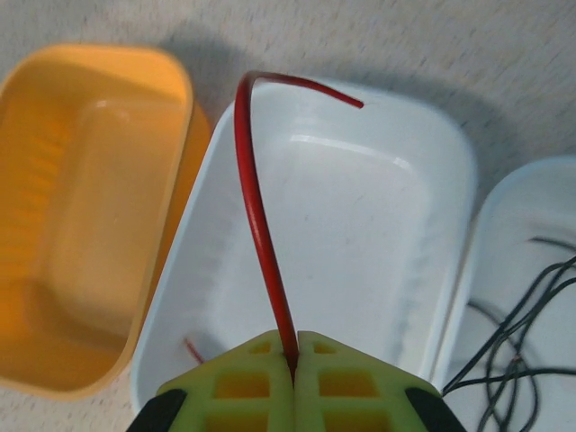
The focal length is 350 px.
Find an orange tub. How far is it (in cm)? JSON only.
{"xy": [104, 130], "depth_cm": 31.9}
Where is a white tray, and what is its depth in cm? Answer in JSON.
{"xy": [369, 188], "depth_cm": 26.9}
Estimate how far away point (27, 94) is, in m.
0.280
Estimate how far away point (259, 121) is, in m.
0.253
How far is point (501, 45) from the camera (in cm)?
27.7
